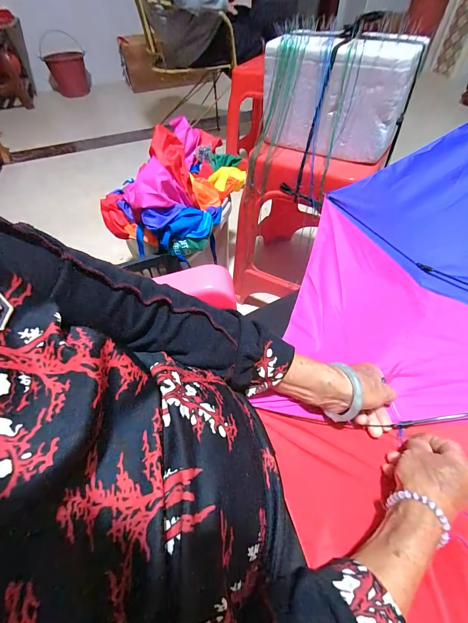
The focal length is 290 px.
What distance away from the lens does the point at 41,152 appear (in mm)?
1719

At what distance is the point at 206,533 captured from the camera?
19.4 cm

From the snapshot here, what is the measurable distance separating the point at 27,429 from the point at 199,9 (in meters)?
1.55

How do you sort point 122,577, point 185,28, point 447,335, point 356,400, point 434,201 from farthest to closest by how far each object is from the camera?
1. point 185,28
2. point 434,201
3. point 447,335
4. point 356,400
5. point 122,577

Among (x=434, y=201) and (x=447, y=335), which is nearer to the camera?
(x=447, y=335)

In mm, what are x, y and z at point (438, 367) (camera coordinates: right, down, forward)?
(294, 81, 417)

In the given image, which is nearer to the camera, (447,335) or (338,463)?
(338,463)

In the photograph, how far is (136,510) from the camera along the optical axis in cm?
18.2

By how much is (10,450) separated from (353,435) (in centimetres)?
36.5

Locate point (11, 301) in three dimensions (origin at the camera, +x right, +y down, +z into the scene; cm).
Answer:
(-14.3, -0.7, 18.6)

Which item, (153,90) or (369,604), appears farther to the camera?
(153,90)

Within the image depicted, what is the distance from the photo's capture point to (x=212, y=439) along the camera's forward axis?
0.771 ft

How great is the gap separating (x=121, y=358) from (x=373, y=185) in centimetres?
49.3

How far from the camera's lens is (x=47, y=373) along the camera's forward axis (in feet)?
0.59

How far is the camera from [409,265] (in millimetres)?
496

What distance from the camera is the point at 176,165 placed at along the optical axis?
2.246ft

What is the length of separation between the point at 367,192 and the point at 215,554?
0.53 metres

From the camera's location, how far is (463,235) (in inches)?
19.60

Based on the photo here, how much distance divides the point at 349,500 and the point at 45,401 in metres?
0.31

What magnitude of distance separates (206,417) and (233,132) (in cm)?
228.6

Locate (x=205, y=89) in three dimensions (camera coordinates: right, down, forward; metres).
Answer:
(-0.164, -1.299, 1.692)

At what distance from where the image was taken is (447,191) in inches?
19.99

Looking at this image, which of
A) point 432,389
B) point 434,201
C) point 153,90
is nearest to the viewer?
point 432,389
